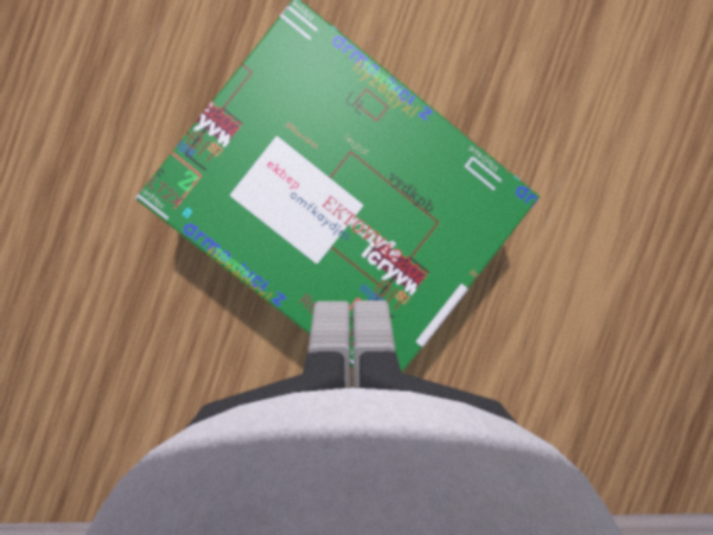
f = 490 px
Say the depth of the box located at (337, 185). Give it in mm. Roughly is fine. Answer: 152 millimetres.
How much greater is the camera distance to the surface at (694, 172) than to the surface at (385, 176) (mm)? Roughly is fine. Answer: Just about 53 millimetres.
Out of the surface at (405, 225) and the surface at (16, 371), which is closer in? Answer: Going with the surface at (405, 225).
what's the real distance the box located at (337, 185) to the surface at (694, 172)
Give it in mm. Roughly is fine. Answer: My estimate is 158 millimetres.
